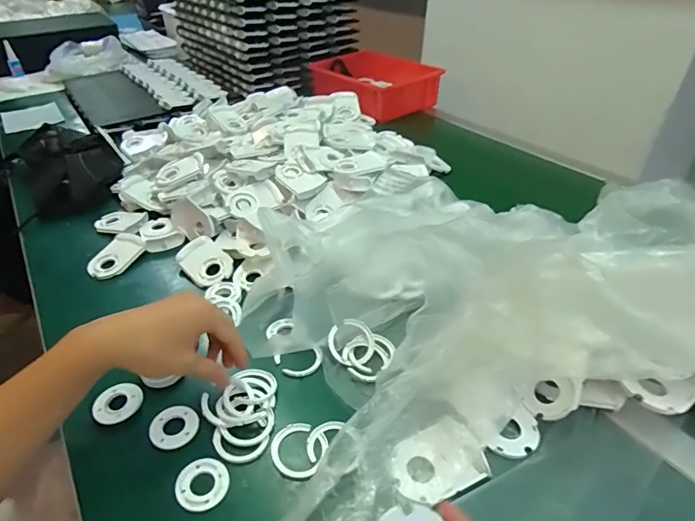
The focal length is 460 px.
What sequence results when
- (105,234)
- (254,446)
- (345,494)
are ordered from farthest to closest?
(105,234) → (254,446) → (345,494)

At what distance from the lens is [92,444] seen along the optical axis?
402mm

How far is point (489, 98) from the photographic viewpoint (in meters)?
1.701

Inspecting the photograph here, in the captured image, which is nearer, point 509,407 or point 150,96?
point 509,407

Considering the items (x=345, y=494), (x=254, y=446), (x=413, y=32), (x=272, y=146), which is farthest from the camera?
(x=413, y=32)

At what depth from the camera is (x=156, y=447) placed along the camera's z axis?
1.323 ft

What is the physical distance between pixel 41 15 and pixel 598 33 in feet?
6.815

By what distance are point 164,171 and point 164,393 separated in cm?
42.2

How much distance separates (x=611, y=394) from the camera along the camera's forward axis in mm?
455

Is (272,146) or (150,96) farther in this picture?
(150,96)

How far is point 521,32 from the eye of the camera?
158.8 centimetres

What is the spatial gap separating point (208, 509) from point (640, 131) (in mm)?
1662

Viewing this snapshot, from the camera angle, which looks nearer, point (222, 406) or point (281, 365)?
point (222, 406)

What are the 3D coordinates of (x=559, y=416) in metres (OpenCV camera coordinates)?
(0.194, 0.144, 0.445)

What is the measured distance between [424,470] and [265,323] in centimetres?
23.9

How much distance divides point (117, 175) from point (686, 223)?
83.7 cm

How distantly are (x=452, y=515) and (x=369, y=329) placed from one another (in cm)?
23.9

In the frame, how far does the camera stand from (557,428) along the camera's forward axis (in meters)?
0.442

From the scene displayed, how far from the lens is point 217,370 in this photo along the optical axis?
0.407 m

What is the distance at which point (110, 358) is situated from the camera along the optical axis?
1.126 ft

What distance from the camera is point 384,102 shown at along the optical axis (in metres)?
1.109

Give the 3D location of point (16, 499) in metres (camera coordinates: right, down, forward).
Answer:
(-0.704, 0.509, 0.914)

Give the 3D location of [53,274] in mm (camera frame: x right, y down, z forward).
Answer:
(-437, 21, 642)
